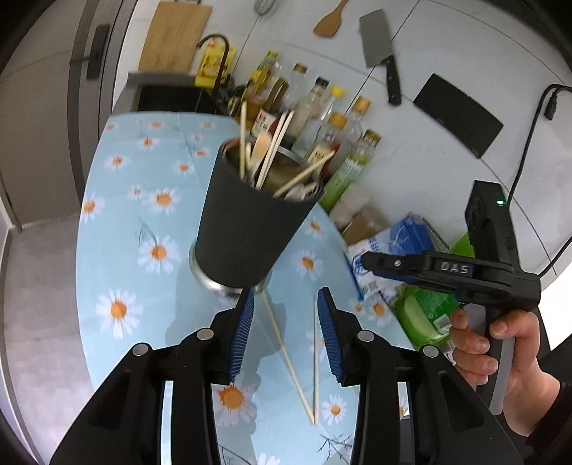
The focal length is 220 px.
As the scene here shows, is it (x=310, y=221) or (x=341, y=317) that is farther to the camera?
(x=310, y=221)

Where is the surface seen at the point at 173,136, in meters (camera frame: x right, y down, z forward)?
(-0.278, -0.251, 0.447)

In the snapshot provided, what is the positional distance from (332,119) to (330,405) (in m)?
0.470

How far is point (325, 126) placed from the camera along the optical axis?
1.285ft

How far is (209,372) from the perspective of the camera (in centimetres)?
6.4

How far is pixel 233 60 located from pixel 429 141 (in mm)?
992

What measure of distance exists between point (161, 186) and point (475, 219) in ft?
1.498

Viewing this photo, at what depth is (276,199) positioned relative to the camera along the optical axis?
6.59 inches

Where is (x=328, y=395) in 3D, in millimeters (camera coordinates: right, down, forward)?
(52, 201, 229)

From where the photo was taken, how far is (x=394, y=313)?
1.235ft

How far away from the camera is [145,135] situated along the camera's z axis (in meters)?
0.407

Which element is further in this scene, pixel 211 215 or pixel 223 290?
pixel 223 290

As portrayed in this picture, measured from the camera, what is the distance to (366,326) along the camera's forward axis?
0.330 m

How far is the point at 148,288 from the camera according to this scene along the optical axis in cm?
22.5

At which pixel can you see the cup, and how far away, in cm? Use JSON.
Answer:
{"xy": [247, 229], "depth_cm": 19.1}

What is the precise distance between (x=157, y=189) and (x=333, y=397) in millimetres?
417

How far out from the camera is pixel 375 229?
15.38 inches
